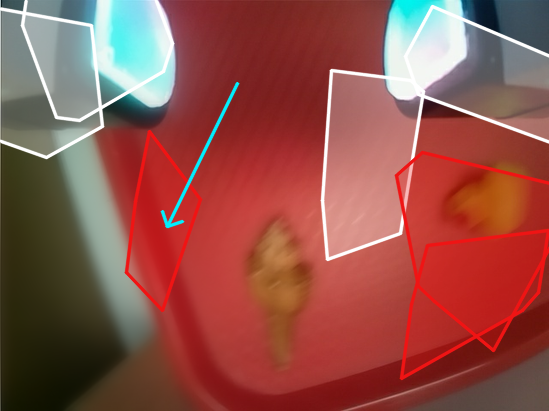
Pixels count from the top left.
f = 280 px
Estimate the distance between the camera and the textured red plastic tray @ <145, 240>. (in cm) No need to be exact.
~16 cm
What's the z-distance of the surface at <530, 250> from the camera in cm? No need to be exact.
~15 cm
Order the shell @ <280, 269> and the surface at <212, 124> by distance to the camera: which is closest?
the shell @ <280, 269>
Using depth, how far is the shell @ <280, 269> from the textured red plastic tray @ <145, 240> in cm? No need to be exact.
~8 cm
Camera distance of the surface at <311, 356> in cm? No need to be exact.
~16 cm
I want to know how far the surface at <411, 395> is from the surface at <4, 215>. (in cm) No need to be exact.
~24 cm
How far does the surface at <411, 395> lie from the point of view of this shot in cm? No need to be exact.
~14 cm
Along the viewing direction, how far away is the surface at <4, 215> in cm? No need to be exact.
~14 cm
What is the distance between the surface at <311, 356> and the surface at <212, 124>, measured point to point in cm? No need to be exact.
~15 cm
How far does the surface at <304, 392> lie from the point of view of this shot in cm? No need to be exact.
~16 cm
